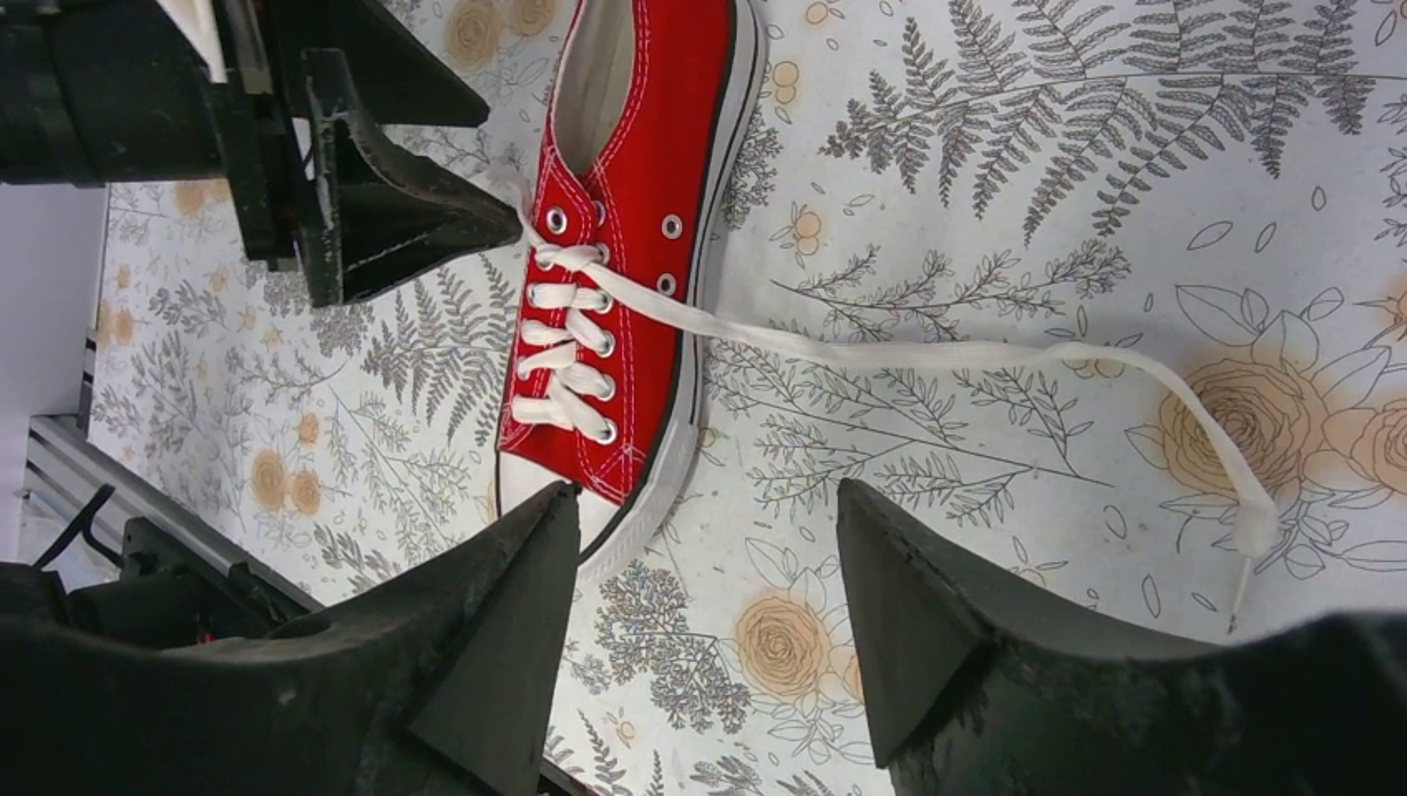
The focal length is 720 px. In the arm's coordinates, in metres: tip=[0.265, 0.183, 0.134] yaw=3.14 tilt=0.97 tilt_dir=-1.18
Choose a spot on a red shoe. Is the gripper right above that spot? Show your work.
Red shoe: pixel (661, 58)
Where the gripper would land: (886, 453)
Error right in the picture ≈ -0.059 m
Error up in the picture ≈ 0.136 m
Picture right, in the arm's axes = (cos(yaw), sin(yaw)) = (cos(3.14), sin(3.14)) = (-1.000, 0.002)
Picture up, in the arm's axes = (-sin(yaw), cos(yaw)) = (-0.002, -1.000)
Move = error right × picture right + error up × picture up = -0.059 × (-1.000, 0.002) + 0.136 × (-0.002, -1.000) = (0.059, -0.136) m
Target = tip + move = (0.265, 0.183) + (0.059, -0.136) = (0.324, 0.047) m
Length of the move = √(0.059² + (-0.136)²) = 0.148 m
Lined up (within 0.02 m)? 0.148 ≥ 0.02, so no
